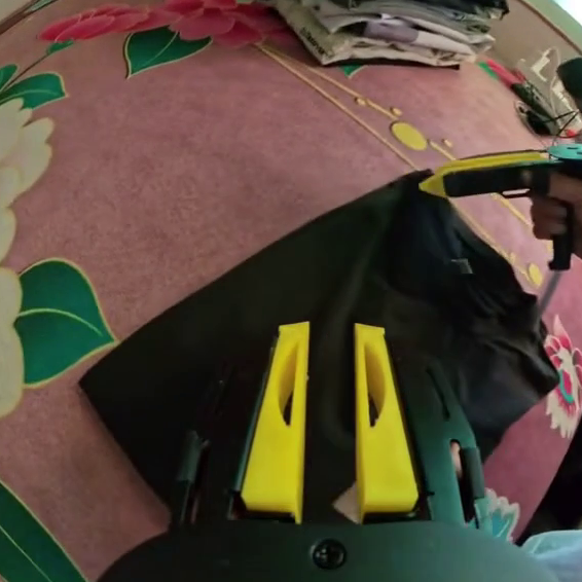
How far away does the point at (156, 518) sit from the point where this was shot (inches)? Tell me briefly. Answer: From the viewpoint of this photo, the point at (156, 518) is 6.1 inches away.
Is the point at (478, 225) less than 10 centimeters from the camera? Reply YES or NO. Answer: NO
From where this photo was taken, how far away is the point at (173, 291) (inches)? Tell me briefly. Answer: From the viewpoint of this photo, the point at (173, 291) is 8.6 inches away.
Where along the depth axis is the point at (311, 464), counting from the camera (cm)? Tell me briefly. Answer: From the lens, the point at (311, 464) is about 17.7 centimeters away.
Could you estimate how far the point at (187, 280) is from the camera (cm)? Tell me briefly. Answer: From where the picture was taken, the point at (187, 280) is about 22.3 centimeters away.
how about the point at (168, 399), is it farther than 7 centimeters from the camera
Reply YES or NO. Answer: YES
